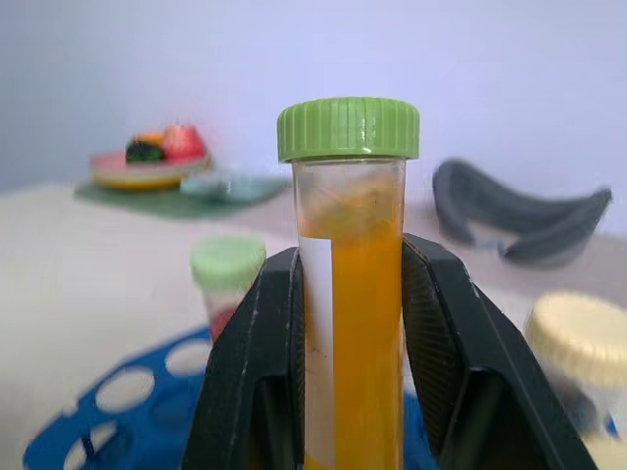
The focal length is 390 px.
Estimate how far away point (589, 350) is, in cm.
12.4
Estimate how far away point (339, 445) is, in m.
0.091
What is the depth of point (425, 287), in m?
0.075
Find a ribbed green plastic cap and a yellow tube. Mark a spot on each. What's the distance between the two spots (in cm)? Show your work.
Ribbed green plastic cap: pixel (348, 128), depth ≈ 7.8 cm
Yellow tube: pixel (355, 324), depth ≈ 8.5 cm
Gap across the image ≈ 4.1 cm
Depth gap = 8.5 − 7.8 = 0.7 cm
Total distance = √(gap across the image² + depth gap²) = √(4.1² + 0.7²) = 4.2 cm
